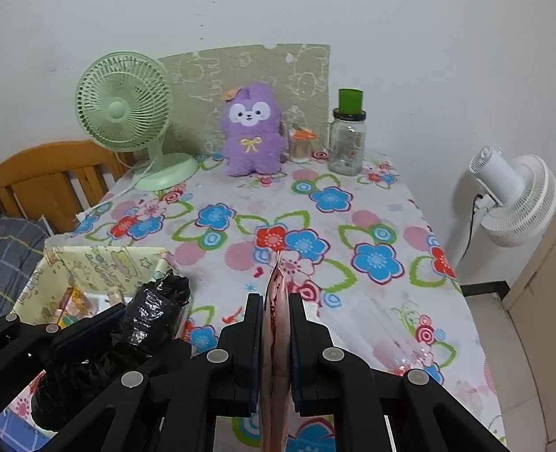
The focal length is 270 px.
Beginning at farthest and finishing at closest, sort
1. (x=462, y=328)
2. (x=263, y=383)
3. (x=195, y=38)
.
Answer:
(x=195, y=38) > (x=462, y=328) > (x=263, y=383)

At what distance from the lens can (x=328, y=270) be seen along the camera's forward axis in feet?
1.247

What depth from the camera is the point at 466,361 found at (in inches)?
9.65

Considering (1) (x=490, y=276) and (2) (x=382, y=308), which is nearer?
(2) (x=382, y=308)

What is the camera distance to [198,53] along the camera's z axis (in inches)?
21.95

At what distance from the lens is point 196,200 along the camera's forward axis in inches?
21.18

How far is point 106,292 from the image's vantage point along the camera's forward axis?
0.323 metres

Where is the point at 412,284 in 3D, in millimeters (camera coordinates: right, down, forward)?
(192, 82, 349)

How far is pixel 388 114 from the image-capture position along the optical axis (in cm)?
63.9

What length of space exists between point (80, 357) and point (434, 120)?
83.4 cm

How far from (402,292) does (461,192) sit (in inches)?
25.42

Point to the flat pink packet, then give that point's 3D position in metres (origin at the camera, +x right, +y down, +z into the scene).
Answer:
(275, 328), at (-0.001, 0.038, 0.096)

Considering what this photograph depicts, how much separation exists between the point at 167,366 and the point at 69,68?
884 mm

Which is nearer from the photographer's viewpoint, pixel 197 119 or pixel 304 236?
pixel 304 236

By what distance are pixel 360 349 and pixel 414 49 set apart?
0.678 meters

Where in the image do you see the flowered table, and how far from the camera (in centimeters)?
(364, 213), 48.3 centimeters

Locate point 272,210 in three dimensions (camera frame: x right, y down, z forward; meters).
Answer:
(-0.009, -0.028, 0.499)

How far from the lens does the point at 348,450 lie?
4.2cm

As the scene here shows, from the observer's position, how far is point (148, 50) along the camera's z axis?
0.540 metres
